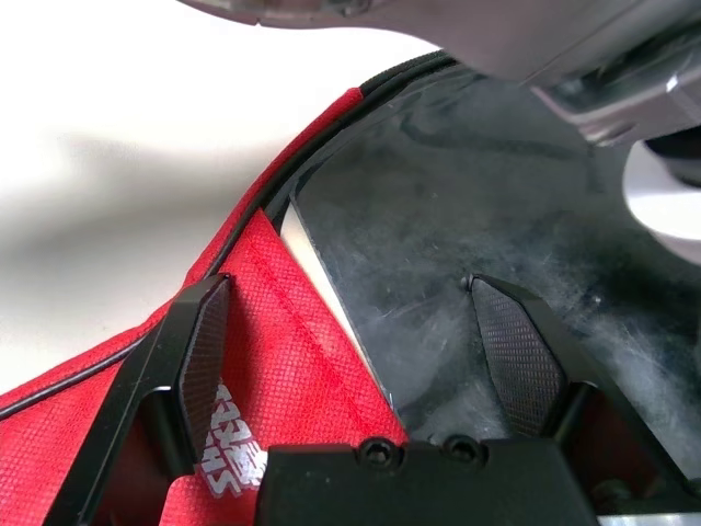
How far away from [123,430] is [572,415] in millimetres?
84

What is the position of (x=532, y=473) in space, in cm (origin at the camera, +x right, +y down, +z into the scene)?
(2.7, 3.0, 6.1)

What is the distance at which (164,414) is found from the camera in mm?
80

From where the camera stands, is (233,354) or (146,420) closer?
(146,420)

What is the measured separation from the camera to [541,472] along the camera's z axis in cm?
6.1

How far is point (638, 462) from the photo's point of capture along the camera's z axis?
70 mm

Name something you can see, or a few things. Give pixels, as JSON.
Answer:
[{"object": "ping-pong paddle", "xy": [460, 231]}]

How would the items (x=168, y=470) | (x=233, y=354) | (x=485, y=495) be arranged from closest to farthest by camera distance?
1. (x=485, y=495)
2. (x=168, y=470)
3. (x=233, y=354)

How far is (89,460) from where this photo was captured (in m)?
0.07

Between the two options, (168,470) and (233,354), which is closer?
(168,470)

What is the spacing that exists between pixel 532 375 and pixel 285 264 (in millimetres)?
78

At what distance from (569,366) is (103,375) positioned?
12.4 cm

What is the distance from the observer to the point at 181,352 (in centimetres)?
8.7

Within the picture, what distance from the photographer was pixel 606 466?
7.8cm

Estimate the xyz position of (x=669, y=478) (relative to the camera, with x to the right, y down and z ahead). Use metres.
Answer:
(0.050, 0.033, 0.066)

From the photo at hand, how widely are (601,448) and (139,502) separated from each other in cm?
8.4

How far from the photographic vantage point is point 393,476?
0.06 m

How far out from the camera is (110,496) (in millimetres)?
64
